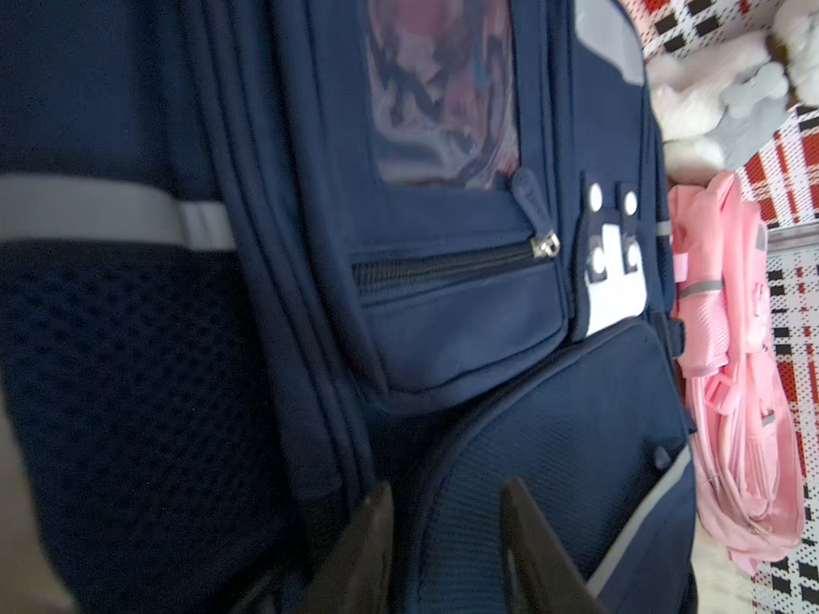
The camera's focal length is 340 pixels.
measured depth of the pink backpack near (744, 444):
35.8 cm.
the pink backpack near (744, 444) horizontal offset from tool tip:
Right 31.5 cm.
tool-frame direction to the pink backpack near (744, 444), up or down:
Down.
